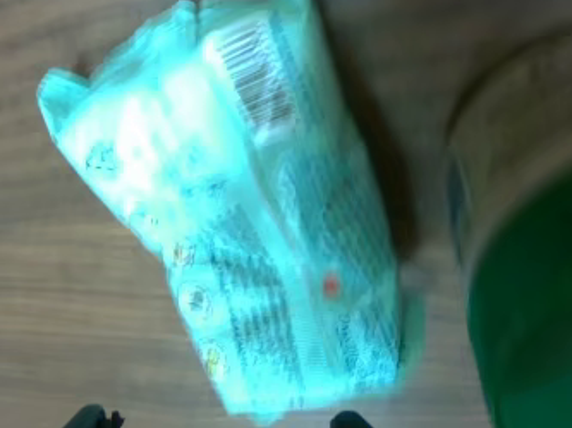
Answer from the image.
What would you say the width of the barcode located at x=246, y=48 is?

1.1 cm

Longest visible extent of the barcode located at x=246, y=48?

2.4 cm

Checking: how far is the barcode located at x=246, y=48 from my camera right now?

12.5 cm

